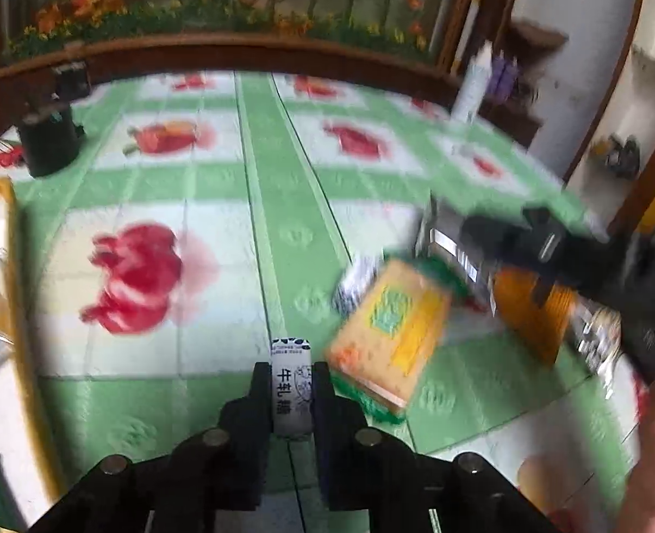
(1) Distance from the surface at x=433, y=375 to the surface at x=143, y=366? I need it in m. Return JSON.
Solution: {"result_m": 0.154}
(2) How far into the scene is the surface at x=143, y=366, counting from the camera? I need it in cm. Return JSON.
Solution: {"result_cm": 13.8}
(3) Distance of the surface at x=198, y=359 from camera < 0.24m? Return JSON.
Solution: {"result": true}
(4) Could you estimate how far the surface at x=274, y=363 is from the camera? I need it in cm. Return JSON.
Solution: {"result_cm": 11.3}
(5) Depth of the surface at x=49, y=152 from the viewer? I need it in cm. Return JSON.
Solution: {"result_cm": 20.7}
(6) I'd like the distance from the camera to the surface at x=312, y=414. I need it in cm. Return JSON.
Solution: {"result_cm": 9.8}
